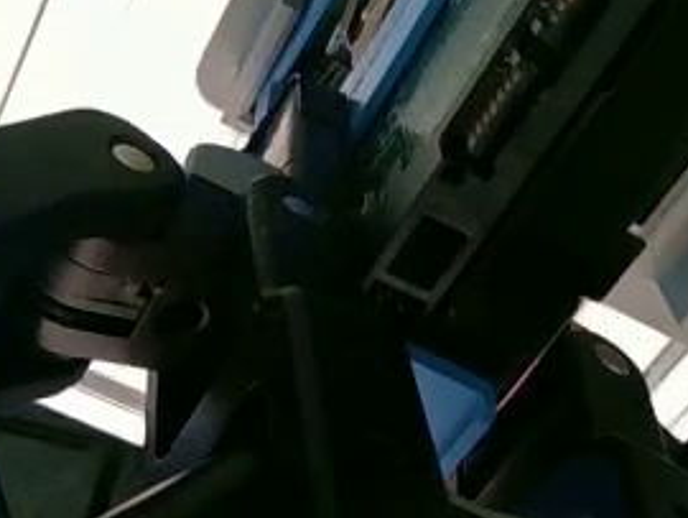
> Pixel [95, 213] is how far from the camera?
10.3 centimeters
> Pixel [406, 151] is how far from the camera?
12.3 centimeters
> Pixel [299, 11] is how far from the camera?
25.5 centimeters
> Pixel [480, 131] is how far from the camera?
11.1 centimeters
> Pixel [281, 49] is how far from the camera?
25.2 centimeters
